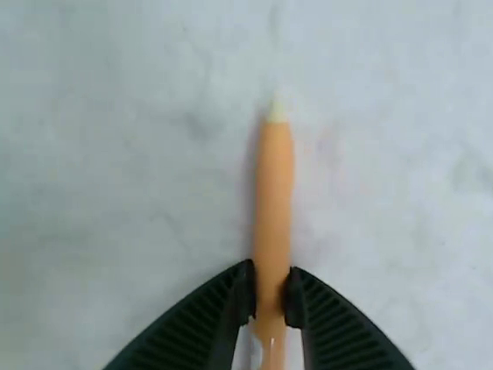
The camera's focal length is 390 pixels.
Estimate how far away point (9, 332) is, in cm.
13.7
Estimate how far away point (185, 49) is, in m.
0.121
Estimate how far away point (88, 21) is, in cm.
12.0
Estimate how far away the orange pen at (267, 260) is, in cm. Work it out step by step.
True size ≈ 1.2 cm
Edges: (253, 260), (290, 262)
Size in the image = sqrt((290 - 253)^2 + (262 - 260)^2) = 37 px
Depth = focal length * true size / size in the image = 390 * 1.2 / 37 = 12.6 cm
